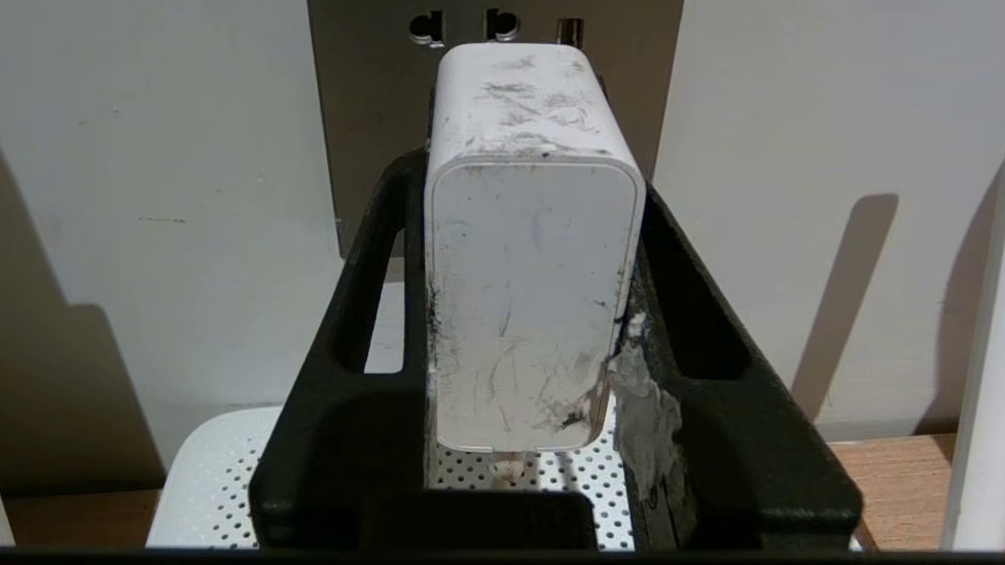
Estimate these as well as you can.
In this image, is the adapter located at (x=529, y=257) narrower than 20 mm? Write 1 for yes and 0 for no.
0
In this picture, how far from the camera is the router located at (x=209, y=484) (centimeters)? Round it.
21 cm
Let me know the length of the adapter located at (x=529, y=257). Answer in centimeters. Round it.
7 cm
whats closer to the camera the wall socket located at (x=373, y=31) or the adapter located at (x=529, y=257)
The adapter
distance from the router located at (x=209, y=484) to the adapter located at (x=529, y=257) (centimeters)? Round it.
16 cm
